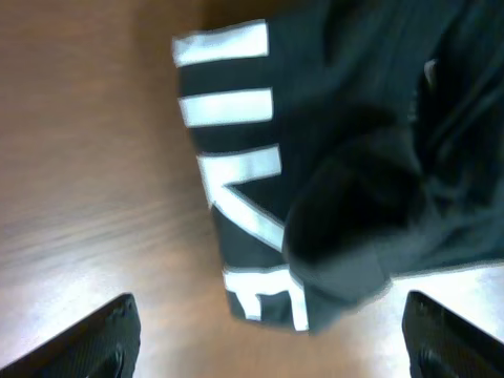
**Question:** Which side of the fingers is the cloth near x=370, y=106 on, and how far over in inches?
**Answer:** right 2.0

**Question:** From this vantage point, how far off is the cloth near x=370, y=106 in inches? Digits only.
**Answer:** 7.1

